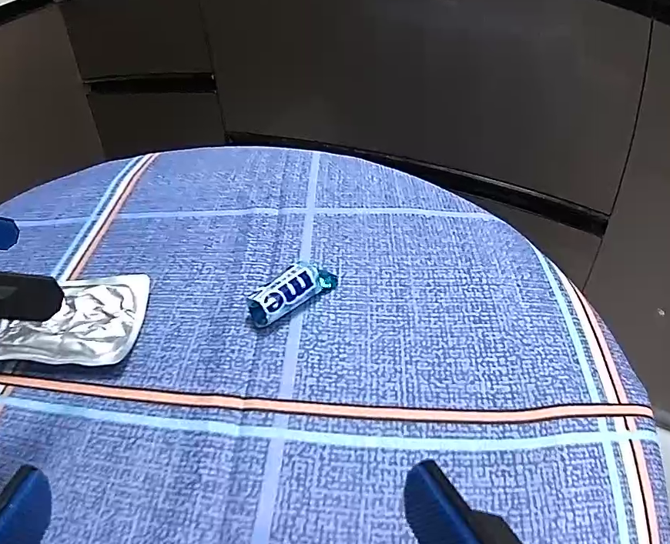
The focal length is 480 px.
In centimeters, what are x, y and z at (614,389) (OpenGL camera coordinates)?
(14.4, -5.1, -20.3)

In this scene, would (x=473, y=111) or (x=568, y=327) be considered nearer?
(x=568, y=327)

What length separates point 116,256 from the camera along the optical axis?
28.7cm

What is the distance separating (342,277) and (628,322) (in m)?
0.695

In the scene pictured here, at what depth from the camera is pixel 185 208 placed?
0.330 metres

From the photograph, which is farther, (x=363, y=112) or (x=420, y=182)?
(x=363, y=112)

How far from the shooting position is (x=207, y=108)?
2.722ft

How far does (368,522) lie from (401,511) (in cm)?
1.4

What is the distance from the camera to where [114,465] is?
0.174 m

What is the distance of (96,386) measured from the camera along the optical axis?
20.6 cm

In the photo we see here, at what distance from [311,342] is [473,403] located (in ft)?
0.274

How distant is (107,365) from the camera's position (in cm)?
21.6

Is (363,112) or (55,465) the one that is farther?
(363,112)

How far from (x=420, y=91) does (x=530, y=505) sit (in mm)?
613

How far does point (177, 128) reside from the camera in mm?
881

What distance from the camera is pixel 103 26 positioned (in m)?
0.775

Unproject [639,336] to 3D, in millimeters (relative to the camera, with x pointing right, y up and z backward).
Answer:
(559, -90, -723)
